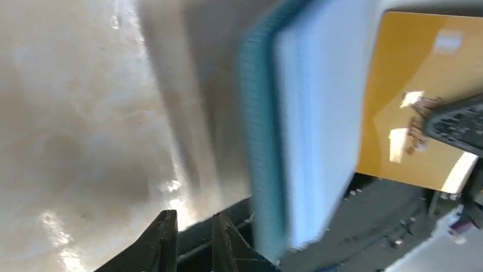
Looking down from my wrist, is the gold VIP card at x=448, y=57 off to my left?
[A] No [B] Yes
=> A
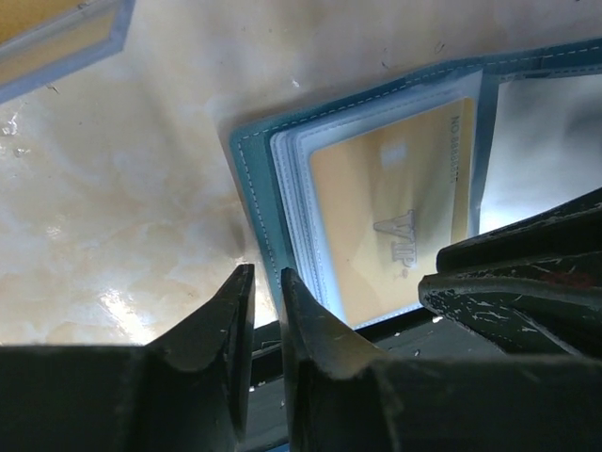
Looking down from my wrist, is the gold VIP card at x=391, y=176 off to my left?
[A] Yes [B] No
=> B
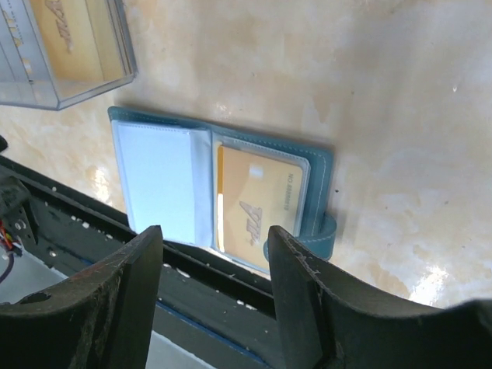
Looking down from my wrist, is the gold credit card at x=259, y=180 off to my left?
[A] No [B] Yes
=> A
